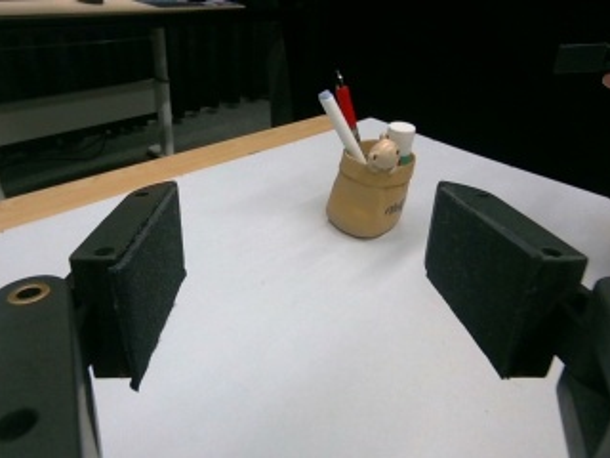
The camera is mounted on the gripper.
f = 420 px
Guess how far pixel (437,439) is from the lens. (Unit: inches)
10.0 inches

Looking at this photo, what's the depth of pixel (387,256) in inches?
16.1 inches

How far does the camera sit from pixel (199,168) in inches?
22.3 inches

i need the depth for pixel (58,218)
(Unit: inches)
16.1 inches

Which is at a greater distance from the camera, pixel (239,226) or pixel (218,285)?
pixel (239,226)

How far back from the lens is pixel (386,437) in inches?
9.8 inches

